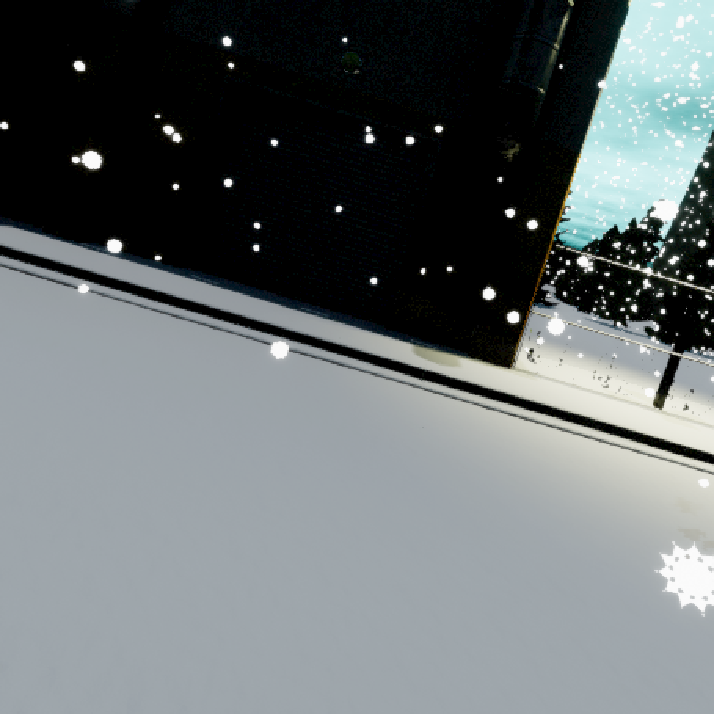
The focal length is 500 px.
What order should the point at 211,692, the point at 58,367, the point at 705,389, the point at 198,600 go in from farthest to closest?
the point at 705,389
the point at 58,367
the point at 198,600
the point at 211,692

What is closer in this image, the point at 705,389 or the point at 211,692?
the point at 211,692

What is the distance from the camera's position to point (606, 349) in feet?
74.3

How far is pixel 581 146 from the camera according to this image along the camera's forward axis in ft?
32.5

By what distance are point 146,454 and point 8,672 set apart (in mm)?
2109

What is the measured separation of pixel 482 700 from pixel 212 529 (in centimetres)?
210

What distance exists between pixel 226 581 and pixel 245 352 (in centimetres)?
501

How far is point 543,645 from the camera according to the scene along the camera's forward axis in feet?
11.9

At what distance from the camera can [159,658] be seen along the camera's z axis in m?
2.92

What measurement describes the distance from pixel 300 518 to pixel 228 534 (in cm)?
62

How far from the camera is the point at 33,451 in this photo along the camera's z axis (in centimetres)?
433

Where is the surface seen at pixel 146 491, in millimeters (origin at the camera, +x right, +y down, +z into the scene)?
(-1586, 1006, 4194)

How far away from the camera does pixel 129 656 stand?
2883 millimetres

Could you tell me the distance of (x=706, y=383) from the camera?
20.5 meters

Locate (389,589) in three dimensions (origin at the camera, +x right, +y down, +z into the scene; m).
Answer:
(0.26, 1.64, 3.82)

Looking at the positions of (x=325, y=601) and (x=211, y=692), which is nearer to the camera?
(x=211, y=692)

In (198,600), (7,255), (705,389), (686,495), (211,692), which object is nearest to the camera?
(211,692)

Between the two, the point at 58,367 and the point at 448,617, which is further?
the point at 58,367

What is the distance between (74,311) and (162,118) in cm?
582

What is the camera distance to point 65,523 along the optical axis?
12.1ft

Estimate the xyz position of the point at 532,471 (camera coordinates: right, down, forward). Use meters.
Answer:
(2.33, 1.47, 6.58)

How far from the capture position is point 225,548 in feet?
12.5

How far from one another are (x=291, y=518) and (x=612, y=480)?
16.2 ft
